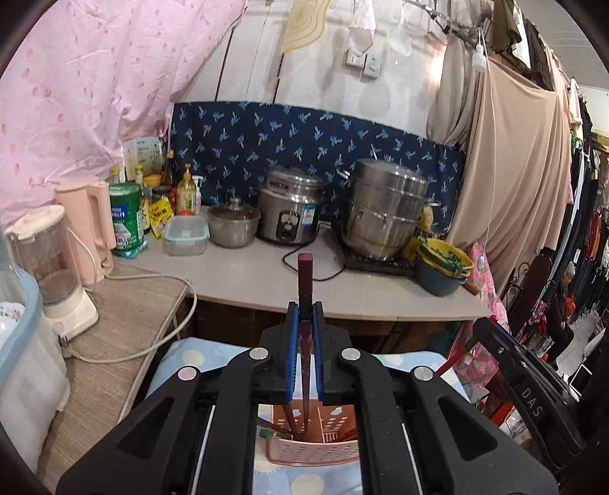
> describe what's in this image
A black gripper points into a cluttered home kitchen with a pink basket between its jaws, pots, a rice cooker, bottles and a blender on the counters, and curtains and hanging clothes around the sides.
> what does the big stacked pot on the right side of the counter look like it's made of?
It looks like shiny metal, probably stainless steel.
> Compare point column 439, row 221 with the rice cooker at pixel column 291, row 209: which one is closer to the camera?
rice cooker at pixel column 291, row 209
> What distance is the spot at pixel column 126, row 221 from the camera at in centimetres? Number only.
52
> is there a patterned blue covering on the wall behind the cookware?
Yes, a dark blue covering with a light repeating pattern runs along the wall behind the counter.
